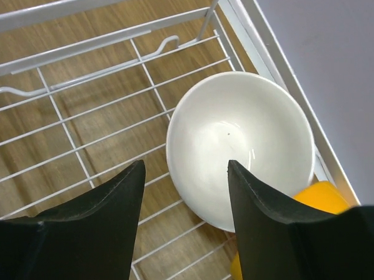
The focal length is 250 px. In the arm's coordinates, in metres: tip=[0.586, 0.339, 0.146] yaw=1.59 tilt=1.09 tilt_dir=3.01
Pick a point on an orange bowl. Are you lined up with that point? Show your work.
Orange bowl: pixel (319, 198)
Going straight down, the gripper lands at: (177, 168)
Offset right in the image ≈ 0.096 m
Offset up in the image ≈ -0.022 m
Image right, in the arm's axes = (cos(yaw), sin(yaw)) = (cos(1.59), sin(1.59)) = (-0.019, 1.000)
Image up, in the arm's axes = (-sin(yaw), cos(yaw)) = (-1.000, -0.019)
Move = offset right × image right + offset up × image up = 0.096 × (-0.019, 1.000) + (-0.022) × (-1.000, -0.019) = (0.020, 0.096) m
Goal = tip + move = (0.586, 0.339) + (0.020, 0.096) = (0.606, 0.435) m
Length of the move = √(0.020² + 0.096²) = 0.098 m
Lined up (within 0.02 m)? 0.098 ≥ 0.02, so no
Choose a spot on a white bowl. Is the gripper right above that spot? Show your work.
White bowl: pixel (244, 139)
Going straight down, the gripper lands at: (177, 168)
Offset right in the image ≈ 0.070 m
Offset up in the image ≈ 0.030 m
Image right, in the arm's axes = (cos(yaw), sin(yaw)) = (cos(1.59), sin(1.59)) = (-0.019, 1.000)
Image up, in the arm's axes = (-sin(yaw), cos(yaw)) = (-1.000, -0.019)
Move = offset right × image right + offset up × image up = 0.070 × (-0.019, 1.000) + 0.030 × (-1.000, -0.019) = (-0.031, 0.069) m
Goal = tip + move = (0.586, 0.339) + (-0.031, 0.069) = (0.555, 0.408) m
Length of the move = √((-0.031)² + 0.069²) = 0.076 m
Lined up (within 0.02 m)? 0.076 ≥ 0.02, so no
